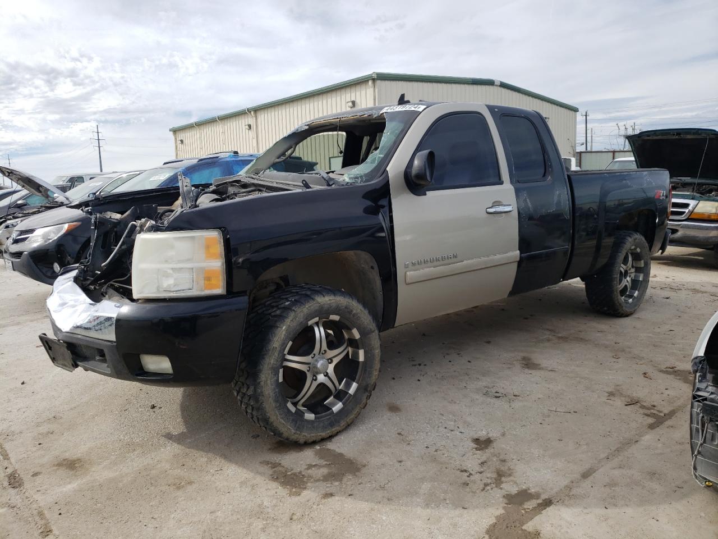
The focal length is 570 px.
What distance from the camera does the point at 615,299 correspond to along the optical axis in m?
5.16

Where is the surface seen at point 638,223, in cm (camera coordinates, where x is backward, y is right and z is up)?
(-556, 275, 45)

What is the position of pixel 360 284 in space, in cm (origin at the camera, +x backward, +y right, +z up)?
(-343, 1, -9)

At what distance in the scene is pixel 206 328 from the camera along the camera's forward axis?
2609mm

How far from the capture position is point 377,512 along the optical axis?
2400mm

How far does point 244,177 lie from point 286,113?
54.6 ft

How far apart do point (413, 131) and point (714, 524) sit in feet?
8.22

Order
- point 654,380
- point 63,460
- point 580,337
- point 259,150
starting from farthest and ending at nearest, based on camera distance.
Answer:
1. point 259,150
2. point 580,337
3. point 654,380
4. point 63,460

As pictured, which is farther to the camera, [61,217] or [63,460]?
[61,217]

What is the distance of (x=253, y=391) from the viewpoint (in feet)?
9.00

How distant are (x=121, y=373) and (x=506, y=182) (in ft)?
9.00

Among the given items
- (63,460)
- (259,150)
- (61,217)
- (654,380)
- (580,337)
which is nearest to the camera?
(63,460)

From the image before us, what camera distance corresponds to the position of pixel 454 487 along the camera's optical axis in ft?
8.42

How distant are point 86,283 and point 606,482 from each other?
9.95 feet

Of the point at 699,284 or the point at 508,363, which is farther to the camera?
the point at 699,284

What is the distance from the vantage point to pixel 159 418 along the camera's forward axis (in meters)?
3.42

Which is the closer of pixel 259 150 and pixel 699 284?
pixel 699 284

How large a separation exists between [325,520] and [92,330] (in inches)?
57.0

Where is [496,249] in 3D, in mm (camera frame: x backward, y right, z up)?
(-3867, 941, 140)

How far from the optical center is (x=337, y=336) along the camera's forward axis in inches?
123

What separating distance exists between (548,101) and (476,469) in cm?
2296

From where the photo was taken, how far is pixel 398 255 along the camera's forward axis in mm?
3322

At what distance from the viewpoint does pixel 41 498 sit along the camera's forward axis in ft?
8.49
